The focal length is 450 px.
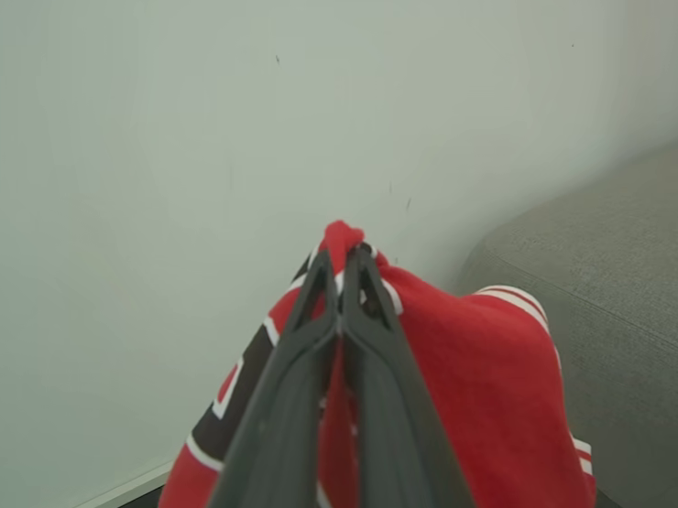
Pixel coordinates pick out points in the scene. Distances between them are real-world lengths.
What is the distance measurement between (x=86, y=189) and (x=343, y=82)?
13.01 inches

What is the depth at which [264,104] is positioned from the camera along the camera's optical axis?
525mm

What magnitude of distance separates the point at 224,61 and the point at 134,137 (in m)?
0.130

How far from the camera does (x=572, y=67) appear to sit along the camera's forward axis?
2.511ft

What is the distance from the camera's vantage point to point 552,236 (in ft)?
1.890

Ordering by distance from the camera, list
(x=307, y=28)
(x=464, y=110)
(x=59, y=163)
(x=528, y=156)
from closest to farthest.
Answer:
(x=59, y=163), (x=307, y=28), (x=464, y=110), (x=528, y=156)

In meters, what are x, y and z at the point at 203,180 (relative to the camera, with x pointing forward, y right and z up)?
(0.521, -0.159, 0.087)

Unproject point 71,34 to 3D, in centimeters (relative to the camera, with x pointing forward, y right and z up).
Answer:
(40.8, -25.6, 21.1)

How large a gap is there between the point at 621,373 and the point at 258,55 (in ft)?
1.723

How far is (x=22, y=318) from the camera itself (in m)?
0.472

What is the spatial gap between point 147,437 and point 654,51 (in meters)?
1.156

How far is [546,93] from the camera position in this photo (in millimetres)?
759

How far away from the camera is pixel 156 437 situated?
0.608 metres

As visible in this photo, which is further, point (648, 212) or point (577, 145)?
point (577, 145)

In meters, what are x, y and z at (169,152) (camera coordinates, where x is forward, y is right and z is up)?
(0.490, -0.190, 0.114)

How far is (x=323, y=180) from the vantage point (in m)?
0.602

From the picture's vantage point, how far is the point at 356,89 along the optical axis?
22.80 inches

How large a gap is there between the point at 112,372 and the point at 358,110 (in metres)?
0.464

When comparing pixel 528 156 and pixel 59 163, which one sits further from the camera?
pixel 528 156

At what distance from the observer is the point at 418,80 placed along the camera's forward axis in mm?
620

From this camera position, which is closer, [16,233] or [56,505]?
[16,233]

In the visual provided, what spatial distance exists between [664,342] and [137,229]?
568 mm

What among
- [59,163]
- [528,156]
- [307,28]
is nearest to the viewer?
[59,163]
